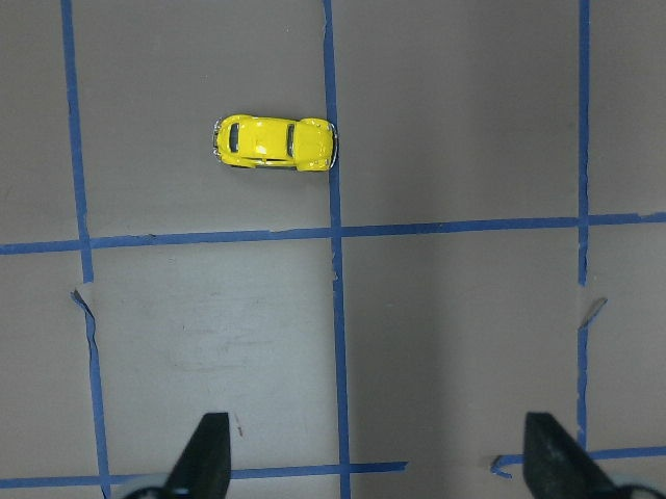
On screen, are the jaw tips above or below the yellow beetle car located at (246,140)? below
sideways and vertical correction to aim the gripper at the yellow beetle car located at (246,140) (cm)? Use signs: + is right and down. -9.2, -12.6
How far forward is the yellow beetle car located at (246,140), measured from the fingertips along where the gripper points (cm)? 27.8
